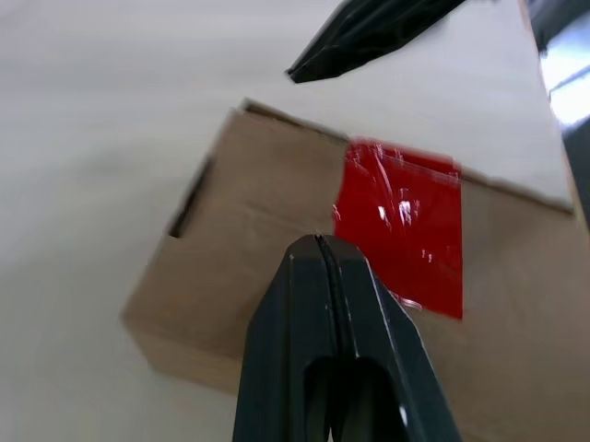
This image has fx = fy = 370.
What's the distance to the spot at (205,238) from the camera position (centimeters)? About 10.1 cm.
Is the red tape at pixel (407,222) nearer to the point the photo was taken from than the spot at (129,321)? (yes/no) No.
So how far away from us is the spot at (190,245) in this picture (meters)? Around 0.099 m.
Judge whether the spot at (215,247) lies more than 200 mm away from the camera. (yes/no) No.
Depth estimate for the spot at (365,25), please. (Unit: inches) Depth: 4.8 in.
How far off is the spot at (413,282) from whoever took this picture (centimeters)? The depth is 10.1 cm.
